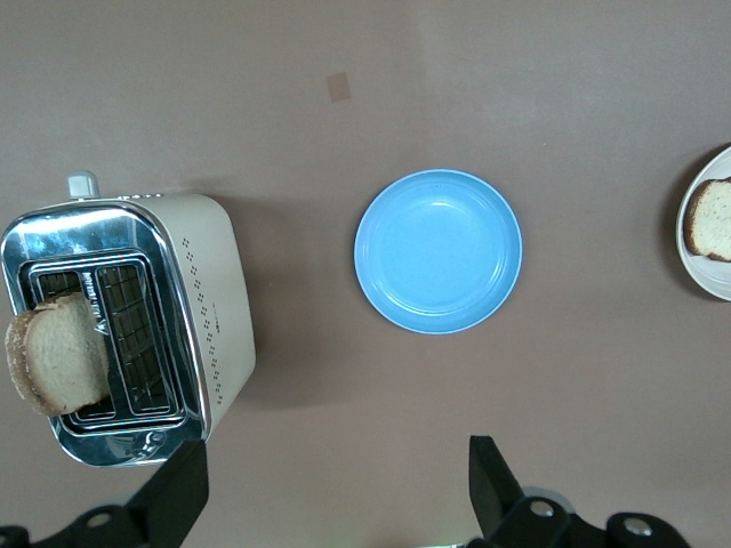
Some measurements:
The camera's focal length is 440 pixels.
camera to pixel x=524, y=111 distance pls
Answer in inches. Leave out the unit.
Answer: 20.1
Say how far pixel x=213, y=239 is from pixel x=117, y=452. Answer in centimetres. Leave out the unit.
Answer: 22.5
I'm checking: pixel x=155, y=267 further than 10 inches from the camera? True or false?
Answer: True
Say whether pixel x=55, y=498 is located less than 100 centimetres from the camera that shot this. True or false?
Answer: True
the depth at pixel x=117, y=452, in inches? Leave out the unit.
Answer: 16.3
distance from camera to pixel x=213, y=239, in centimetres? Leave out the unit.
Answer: 46.6
